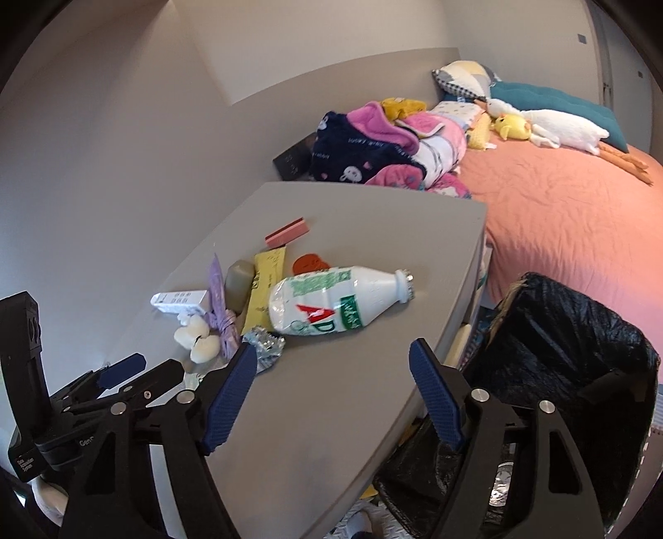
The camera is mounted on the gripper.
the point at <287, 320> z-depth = 24.1 centimetres
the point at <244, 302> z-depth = 31.2 centimetres
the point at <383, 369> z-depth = 21.0 centimetres
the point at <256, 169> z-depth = 54.5 centimetres
